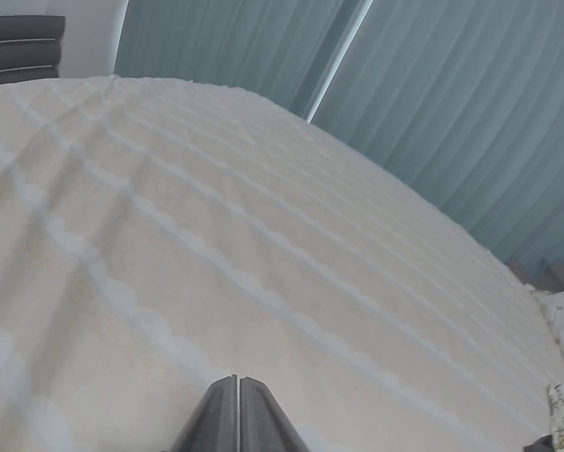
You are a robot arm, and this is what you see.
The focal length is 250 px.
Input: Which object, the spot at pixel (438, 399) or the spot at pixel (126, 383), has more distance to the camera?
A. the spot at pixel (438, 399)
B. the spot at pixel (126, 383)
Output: A.
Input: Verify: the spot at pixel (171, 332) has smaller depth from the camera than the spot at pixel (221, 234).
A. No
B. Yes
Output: B.
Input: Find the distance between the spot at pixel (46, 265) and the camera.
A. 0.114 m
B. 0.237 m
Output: A.
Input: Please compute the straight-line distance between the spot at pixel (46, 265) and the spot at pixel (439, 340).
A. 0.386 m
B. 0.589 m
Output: A.
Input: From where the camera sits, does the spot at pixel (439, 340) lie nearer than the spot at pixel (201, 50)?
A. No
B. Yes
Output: B.
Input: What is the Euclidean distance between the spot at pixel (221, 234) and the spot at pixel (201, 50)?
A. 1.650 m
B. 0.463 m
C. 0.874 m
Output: A.
